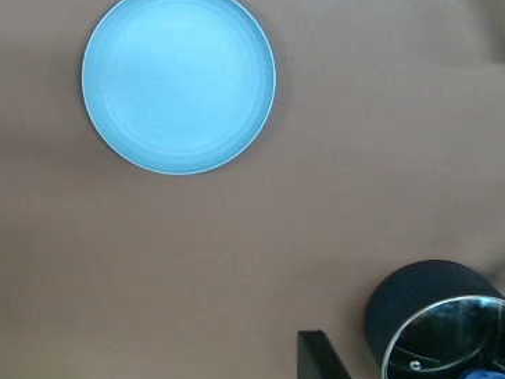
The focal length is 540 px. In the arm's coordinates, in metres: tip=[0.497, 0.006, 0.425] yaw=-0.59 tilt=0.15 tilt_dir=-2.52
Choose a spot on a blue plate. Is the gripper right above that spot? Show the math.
Blue plate: pixel (178, 75)
Where the gripper would land: (184, 96)
Offset right in the image ≈ -0.006 m
Offset up in the image ≈ 0.022 m
Image right, in the arm's axes = (cos(yaw), sin(yaw)) = (cos(-0.59), sin(-0.59)) = (0.831, -0.556)
Image up, in the arm's axes = (-sin(yaw), cos(yaw)) = (0.556, 0.831)
Move = offset right × image right + offset up × image up = -0.006 × (0.831, -0.556) + 0.022 × (0.556, 0.831) = (0.007, 0.022) m
Target = tip + move = (0.497, 0.006) + (0.007, 0.022) = (0.504, 0.028) m
Length of the move = √(0.007² + 0.022²) = 0.023 m
Lined up (within 0.02 m)? 0.023 ≥ 0.02, so no
